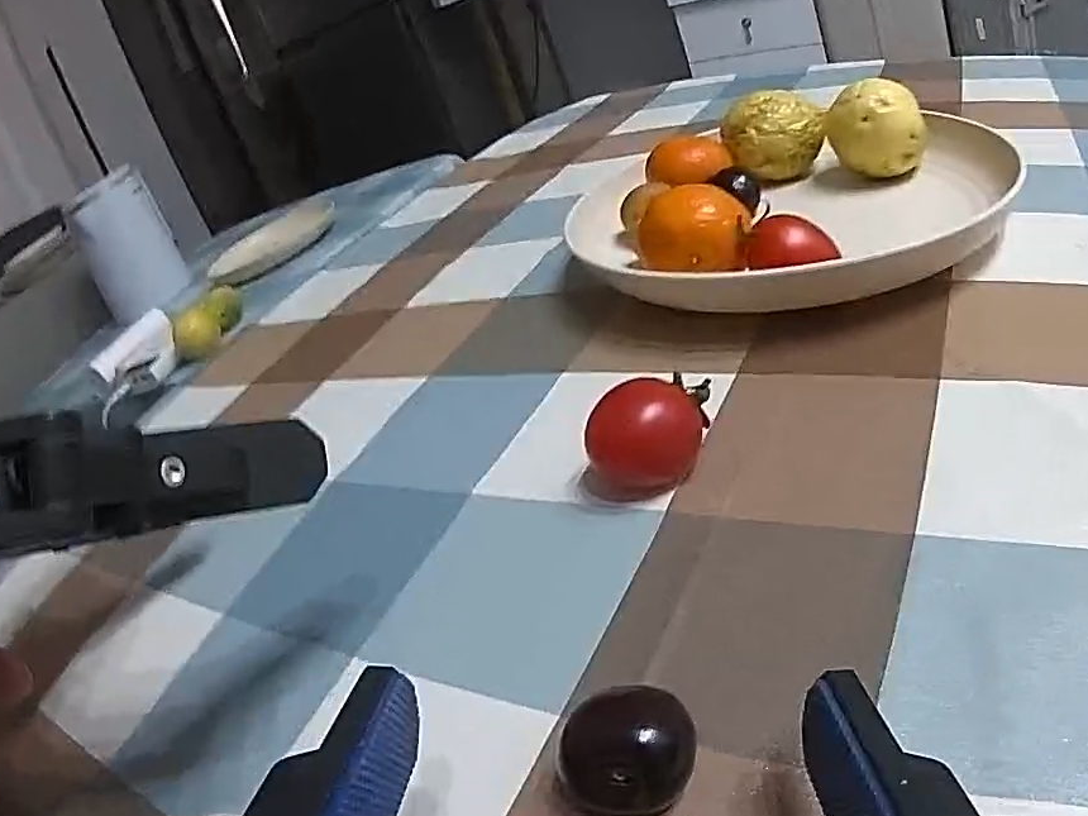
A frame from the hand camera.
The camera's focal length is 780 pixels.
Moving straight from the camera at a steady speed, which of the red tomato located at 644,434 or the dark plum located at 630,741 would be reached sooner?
the dark plum
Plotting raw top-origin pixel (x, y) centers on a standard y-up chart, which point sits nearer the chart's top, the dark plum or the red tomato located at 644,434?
the dark plum
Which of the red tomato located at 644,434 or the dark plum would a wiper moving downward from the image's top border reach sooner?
the red tomato
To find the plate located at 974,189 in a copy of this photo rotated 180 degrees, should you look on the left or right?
left
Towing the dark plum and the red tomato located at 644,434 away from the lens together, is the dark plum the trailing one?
yes
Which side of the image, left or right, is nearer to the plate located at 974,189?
right
